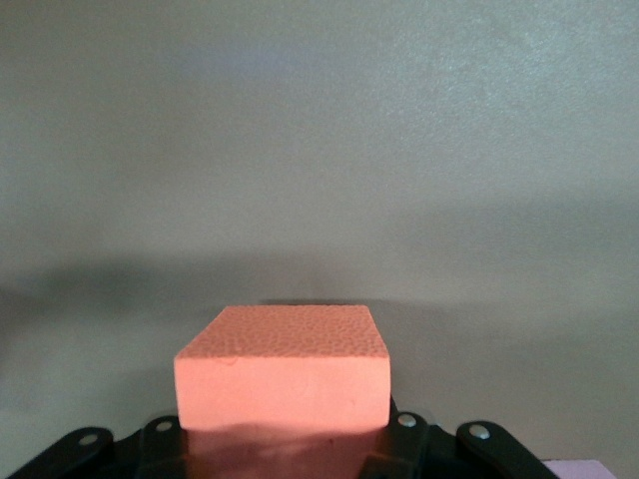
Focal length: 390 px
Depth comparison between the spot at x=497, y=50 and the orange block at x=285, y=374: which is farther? the spot at x=497, y=50
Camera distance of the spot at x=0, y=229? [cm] 18.4 cm
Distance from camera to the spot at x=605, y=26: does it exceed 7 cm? yes
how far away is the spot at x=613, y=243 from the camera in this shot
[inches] 6.7 in
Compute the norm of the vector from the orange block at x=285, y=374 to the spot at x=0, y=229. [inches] 6.6 in
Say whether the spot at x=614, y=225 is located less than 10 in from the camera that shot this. yes
